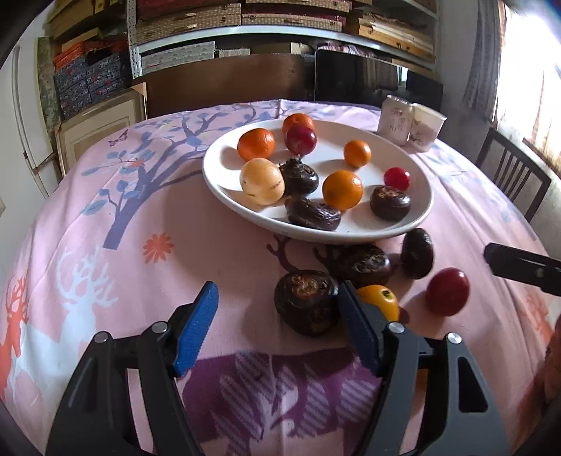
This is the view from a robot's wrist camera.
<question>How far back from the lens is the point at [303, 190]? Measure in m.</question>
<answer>around 0.196 m</answer>
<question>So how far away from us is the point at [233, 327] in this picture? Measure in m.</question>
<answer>around 0.128 m</answer>
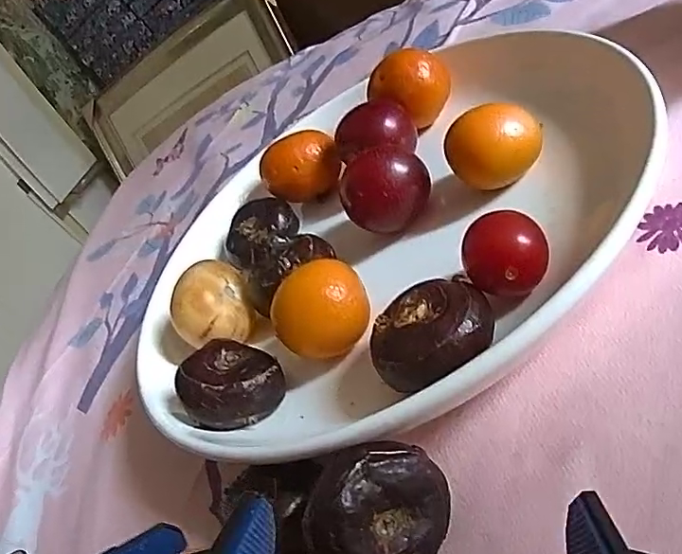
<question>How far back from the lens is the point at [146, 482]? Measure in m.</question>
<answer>around 0.260 m</answer>
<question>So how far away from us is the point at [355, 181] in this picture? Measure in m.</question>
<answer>around 0.247 m</answer>
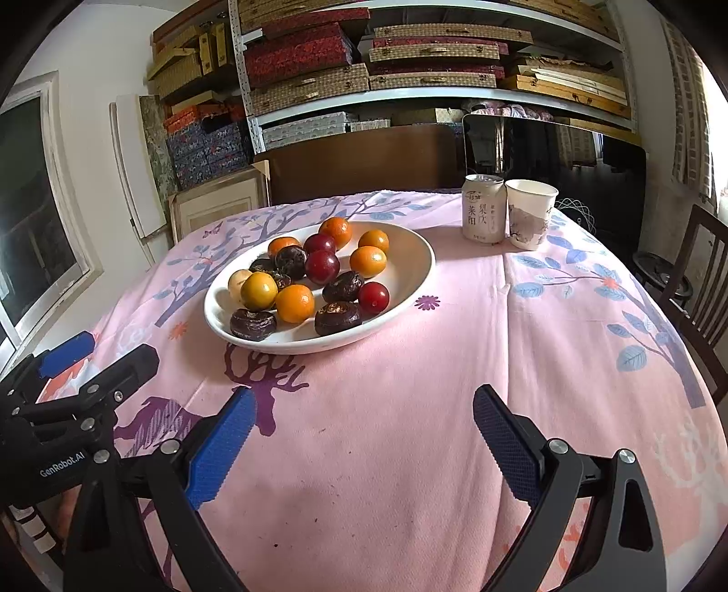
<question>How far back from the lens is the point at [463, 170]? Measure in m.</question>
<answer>around 1.010 m</answer>
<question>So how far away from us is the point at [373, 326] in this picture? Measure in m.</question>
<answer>around 0.207 m</answer>
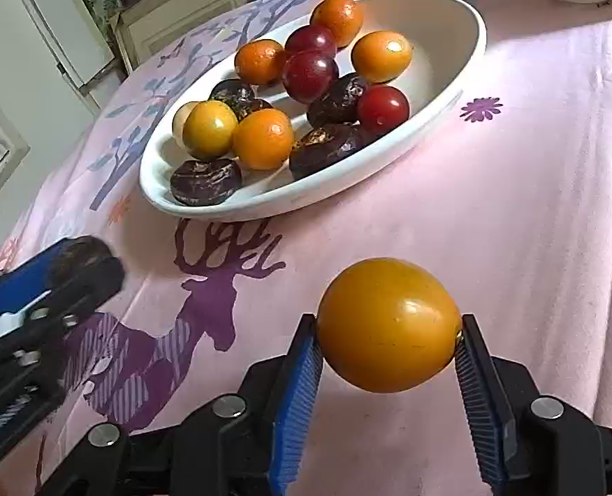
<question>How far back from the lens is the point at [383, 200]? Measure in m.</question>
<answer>around 0.213 m</answer>
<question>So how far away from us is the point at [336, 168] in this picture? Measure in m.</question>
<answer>around 0.185 m</answer>
